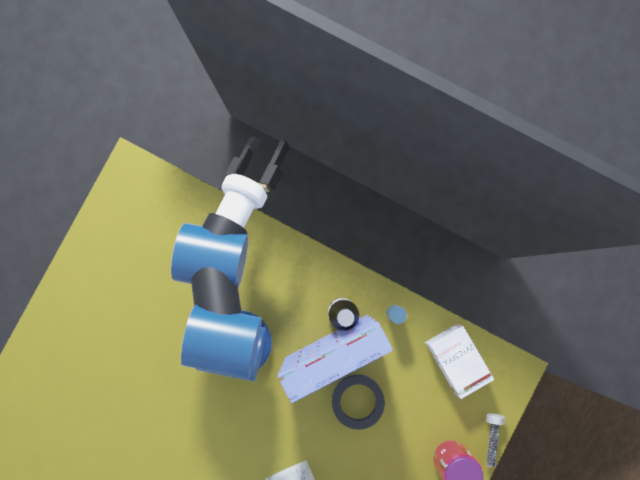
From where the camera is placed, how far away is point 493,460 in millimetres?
1408

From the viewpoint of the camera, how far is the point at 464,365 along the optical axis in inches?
54.43

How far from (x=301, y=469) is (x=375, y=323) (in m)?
0.389

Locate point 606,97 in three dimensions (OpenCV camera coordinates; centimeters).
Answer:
(99.3, -49.4, 234.6)

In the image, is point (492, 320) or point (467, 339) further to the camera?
point (492, 320)

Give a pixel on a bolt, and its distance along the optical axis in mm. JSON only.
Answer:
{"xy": [493, 437], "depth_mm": 1411}

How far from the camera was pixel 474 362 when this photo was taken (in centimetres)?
138.3

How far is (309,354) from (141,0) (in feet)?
5.398

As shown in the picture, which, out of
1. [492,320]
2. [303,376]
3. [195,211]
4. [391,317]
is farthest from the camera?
[492,320]

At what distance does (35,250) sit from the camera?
231.7cm

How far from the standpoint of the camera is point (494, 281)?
2.310 m

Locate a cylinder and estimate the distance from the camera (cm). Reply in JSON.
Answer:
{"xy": [396, 314], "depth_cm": 137.2}

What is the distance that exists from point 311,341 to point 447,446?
1.158ft

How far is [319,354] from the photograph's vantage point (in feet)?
3.837

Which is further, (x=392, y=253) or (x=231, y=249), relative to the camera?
(x=392, y=253)

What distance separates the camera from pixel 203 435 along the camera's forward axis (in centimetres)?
143.7

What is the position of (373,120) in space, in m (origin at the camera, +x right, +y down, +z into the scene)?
(0.115, -0.257, 1.457)

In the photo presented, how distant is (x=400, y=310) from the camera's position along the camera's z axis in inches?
54.03

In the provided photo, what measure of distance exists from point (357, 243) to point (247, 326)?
1.230 metres
